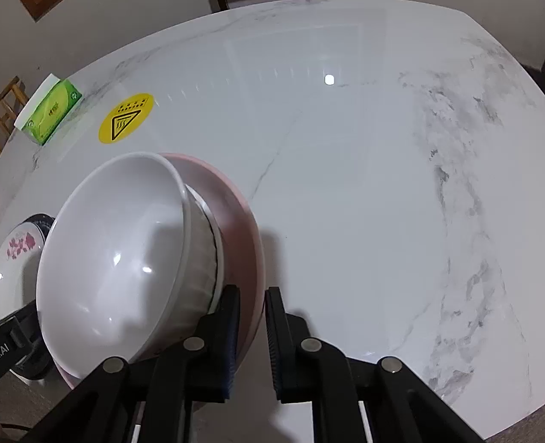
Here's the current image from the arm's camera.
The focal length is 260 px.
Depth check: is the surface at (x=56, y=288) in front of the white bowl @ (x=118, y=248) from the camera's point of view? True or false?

true

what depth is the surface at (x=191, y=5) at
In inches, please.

The surface at (x=191, y=5) sits about 30.7 in away.

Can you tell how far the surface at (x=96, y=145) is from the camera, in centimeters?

Somewhere near 29.8 cm.

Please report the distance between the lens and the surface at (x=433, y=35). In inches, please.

Somewhere near 11.6 in.

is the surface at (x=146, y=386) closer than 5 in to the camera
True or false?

true

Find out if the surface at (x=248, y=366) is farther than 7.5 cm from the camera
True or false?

true

